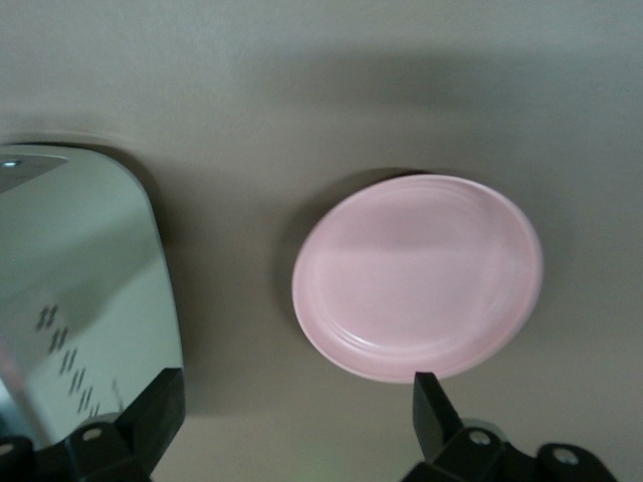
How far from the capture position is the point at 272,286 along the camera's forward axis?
341mm

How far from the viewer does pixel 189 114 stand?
0.897ft

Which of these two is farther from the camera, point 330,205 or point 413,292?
point 413,292

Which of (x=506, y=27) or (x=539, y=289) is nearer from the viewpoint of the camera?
(x=506, y=27)

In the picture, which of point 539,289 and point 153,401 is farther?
point 539,289

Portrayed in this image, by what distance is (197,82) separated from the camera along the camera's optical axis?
0.867 ft

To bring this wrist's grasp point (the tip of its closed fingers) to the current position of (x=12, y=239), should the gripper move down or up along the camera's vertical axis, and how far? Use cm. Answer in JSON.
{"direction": "up", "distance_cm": 6.5}

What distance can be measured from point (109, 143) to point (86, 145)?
0.017m

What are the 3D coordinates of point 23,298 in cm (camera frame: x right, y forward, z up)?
(-12.8, 16.4, -2.3)

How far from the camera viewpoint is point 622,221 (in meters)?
0.315

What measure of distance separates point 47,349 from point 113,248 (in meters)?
0.074

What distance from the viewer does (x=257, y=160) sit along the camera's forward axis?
11.39 inches

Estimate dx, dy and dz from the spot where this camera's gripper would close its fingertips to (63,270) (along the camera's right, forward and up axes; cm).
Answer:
(-11.7, 2.5, 5.0)

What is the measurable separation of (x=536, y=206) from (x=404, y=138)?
0.123 metres

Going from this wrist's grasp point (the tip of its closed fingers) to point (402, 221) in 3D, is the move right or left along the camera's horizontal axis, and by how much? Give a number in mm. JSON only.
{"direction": "right", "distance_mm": 72}

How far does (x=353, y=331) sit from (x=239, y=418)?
0.170 meters

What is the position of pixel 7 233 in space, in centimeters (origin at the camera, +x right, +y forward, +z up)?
(-14.1, 17.2, 0.5)

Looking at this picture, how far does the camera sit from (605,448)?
44.3 centimetres

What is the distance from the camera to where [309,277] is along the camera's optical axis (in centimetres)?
32.1

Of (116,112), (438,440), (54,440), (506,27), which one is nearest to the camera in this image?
(438,440)

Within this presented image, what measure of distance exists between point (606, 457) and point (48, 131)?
643 millimetres

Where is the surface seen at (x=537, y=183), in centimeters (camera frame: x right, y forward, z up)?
(16.5, 30.0, 4.8)

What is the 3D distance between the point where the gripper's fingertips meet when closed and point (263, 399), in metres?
0.263

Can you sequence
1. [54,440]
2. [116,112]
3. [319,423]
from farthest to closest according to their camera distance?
[319,423] > [116,112] > [54,440]

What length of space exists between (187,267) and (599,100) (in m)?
0.338

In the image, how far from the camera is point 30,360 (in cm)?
16.4

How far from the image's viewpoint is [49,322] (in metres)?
0.176
